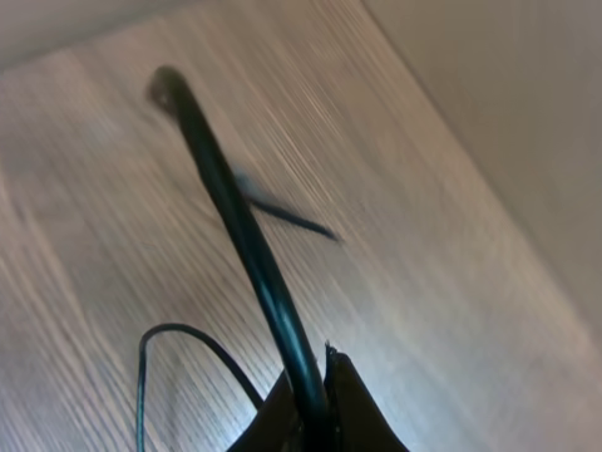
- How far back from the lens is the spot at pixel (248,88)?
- 0.410 m
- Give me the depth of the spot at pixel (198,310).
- 0.347 m
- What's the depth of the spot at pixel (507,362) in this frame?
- 0.391 m
